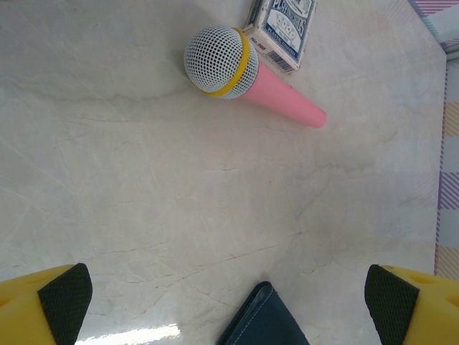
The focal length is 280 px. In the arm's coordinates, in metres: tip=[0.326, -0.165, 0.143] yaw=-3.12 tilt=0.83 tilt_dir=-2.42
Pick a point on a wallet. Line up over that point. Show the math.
Wallet: at (263, 321)
Spot straight below the gripper: (107, 232)
Gap right in the picture ≈ 0.141 m
Gap up in the picture ≈ -0.100 m
Picture right, in the arm's axes = (cos(yaw), sin(yaw)) = (cos(-3.12), sin(-3.12)) = (-1.000, -0.022)
Picture up, in the arm's axes = (-sin(yaw), cos(yaw)) = (0.022, -1.000)
Move = gap right · picture right + gap up · picture up = 0.141 · (-1.000, -0.022) + (-0.100) · (0.022, -1.000) = (-0.143, 0.097) m
Target = tip + move = (0.326, -0.165) + (-0.143, 0.097) = (0.183, -0.068) m
Distance to move = √((-0.143)² + 0.097²) = 0.173 m
Already lined up (within 0.02 m)? 0.173 ≥ 0.02, so no
